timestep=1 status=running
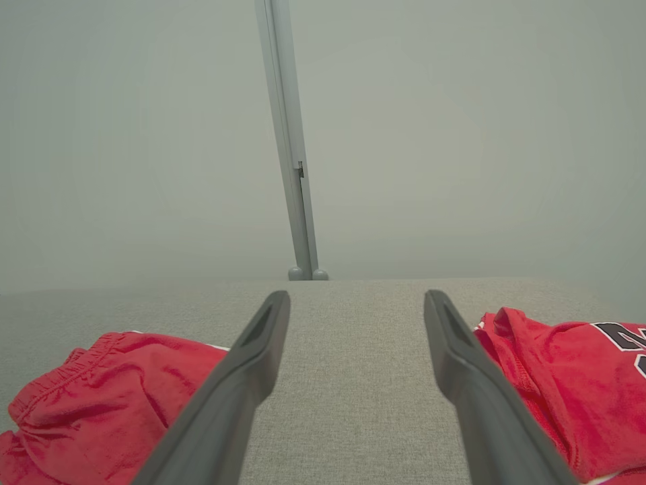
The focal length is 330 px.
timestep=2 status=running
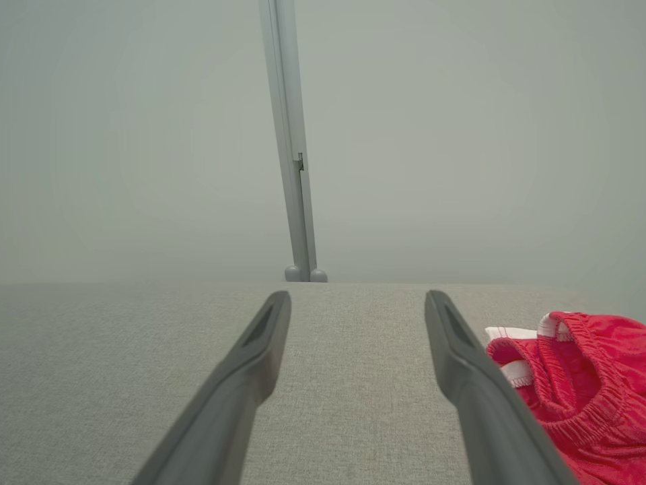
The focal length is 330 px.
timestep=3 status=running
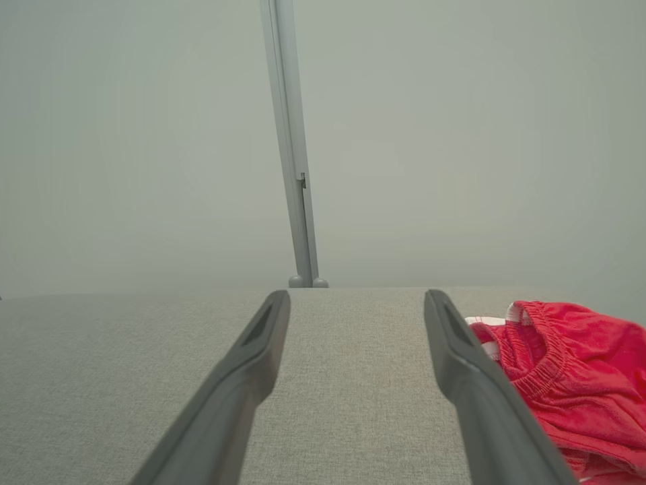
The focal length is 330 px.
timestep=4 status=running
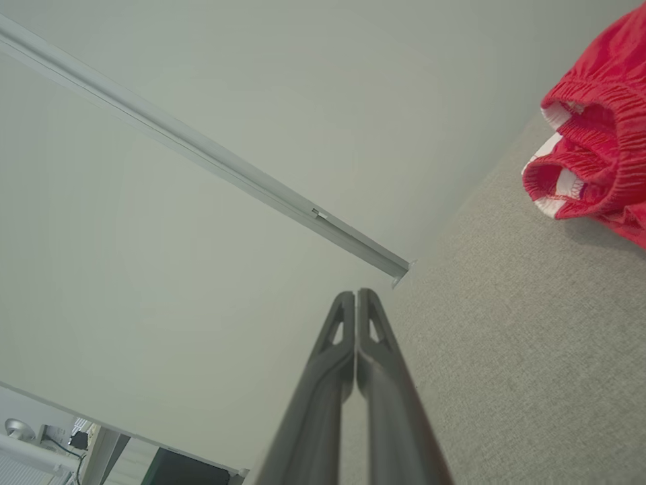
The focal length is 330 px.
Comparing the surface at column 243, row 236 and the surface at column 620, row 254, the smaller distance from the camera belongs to the surface at column 620, row 254.
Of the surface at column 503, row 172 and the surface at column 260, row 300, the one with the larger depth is the surface at column 260, row 300.
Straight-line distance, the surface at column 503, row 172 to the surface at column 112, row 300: 97.5 centimeters.
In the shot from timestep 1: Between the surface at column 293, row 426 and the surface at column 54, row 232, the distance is 98.8 centimeters.
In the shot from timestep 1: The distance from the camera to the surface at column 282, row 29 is 66.2 centimeters.
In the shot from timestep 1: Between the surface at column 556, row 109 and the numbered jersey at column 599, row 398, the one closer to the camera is the numbered jersey at column 599, row 398.
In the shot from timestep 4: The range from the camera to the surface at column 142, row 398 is 105.9 centimeters.
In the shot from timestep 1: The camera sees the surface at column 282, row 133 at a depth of 74.4 centimeters.
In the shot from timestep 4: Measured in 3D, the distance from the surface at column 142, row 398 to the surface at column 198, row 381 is 21.2 centimeters.
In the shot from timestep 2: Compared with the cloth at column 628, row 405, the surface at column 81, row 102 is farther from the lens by 59.0 centimeters.
